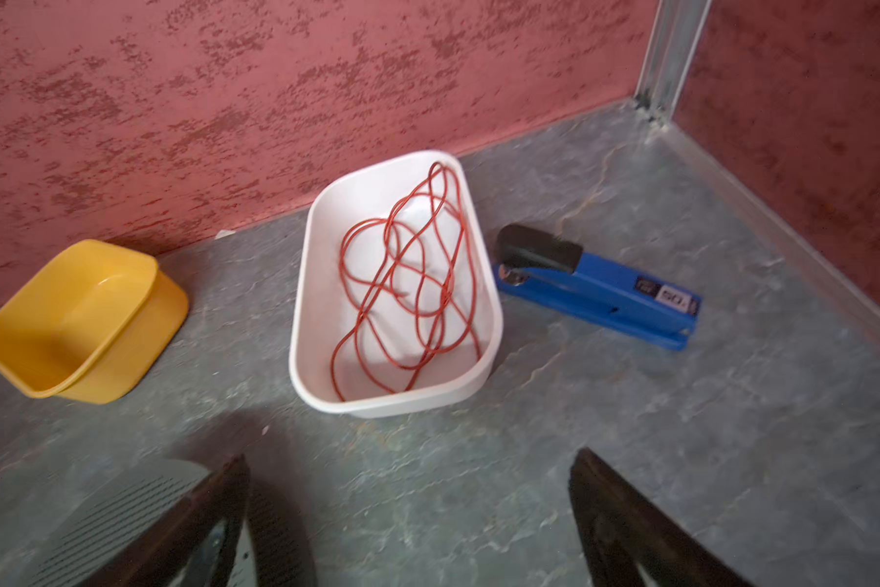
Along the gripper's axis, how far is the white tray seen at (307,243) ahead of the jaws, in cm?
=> Approximately 24.3 cm.
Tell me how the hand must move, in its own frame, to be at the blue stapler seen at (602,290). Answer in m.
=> Move 0.146 m to the right, 0.024 m down and 0.150 m forward.
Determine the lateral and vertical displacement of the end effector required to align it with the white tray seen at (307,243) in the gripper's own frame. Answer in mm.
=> To line the gripper up with the white tray seen at (307,243) in its own frame, it should move 91 mm to the left and 24 mm down.
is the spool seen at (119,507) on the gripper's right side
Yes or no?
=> no
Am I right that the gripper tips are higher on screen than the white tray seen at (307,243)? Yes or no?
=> No.
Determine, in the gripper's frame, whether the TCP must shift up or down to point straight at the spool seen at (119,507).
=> For pointing at the spool seen at (119,507), the required vertical shift in the end effector's frame is down.
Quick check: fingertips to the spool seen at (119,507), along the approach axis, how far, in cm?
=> Around 7.9 cm forward.
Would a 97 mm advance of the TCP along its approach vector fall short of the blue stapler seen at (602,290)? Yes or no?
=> yes
